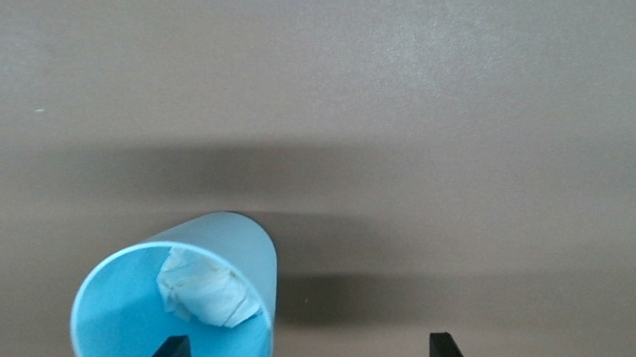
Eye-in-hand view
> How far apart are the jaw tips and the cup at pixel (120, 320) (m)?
0.089
